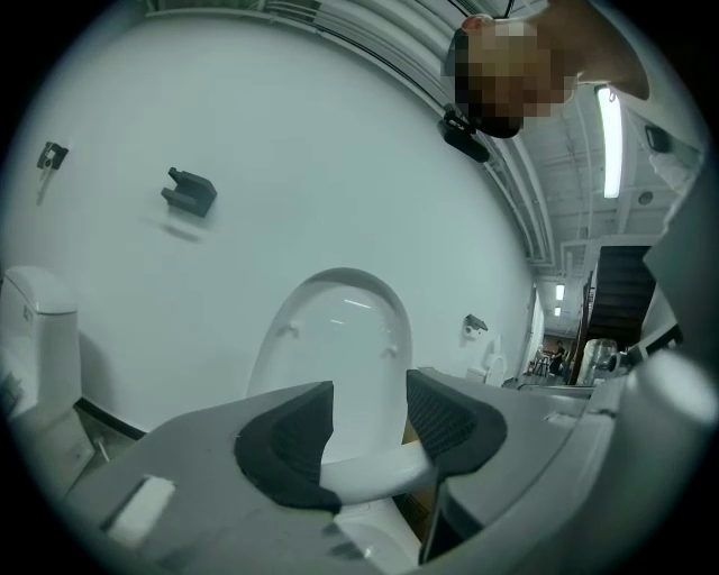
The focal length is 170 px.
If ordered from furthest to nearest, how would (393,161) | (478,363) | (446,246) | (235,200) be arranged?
(478,363), (446,246), (393,161), (235,200)

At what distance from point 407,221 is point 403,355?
0.67 meters

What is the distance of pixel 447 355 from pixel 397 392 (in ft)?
2.74

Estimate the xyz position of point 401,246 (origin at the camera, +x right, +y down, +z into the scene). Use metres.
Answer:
(0.188, -0.202, 0.808)

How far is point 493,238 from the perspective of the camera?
1.42 m

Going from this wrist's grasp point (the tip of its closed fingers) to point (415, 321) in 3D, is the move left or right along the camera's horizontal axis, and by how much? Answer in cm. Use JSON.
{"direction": "right", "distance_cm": 26.6}

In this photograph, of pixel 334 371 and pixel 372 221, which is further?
pixel 372 221

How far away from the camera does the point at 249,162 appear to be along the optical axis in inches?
18.34

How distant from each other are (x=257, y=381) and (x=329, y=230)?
1.779ft

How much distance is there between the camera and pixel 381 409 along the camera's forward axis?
384 millimetres

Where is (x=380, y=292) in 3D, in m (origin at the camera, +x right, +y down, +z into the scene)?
(0.044, 0.013, 0.432)

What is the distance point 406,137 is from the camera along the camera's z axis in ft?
2.73

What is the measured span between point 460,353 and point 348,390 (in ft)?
3.63

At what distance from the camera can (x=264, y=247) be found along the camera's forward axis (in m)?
0.52

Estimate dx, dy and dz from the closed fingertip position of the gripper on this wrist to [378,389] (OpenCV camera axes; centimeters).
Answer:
(3.0, 20.5, 28.3)

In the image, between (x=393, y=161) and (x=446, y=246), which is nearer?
(x=393, y=161)

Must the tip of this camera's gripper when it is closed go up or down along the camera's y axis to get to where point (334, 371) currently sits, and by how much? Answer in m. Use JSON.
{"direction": "down", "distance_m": 0.135}

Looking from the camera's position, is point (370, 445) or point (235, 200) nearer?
point (370, 445)

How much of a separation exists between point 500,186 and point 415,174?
131.9 cm

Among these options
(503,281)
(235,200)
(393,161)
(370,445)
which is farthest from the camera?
(503,281)

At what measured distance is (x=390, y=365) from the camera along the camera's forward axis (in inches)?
16.44

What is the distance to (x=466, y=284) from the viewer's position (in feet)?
3.71

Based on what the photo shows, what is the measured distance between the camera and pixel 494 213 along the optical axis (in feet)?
4.80

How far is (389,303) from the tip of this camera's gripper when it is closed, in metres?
0.34

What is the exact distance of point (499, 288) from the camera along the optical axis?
1501 millimetres

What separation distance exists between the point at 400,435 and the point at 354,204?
81.2 cm

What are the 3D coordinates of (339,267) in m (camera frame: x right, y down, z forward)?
(-0.052, -0.044, 0.371)
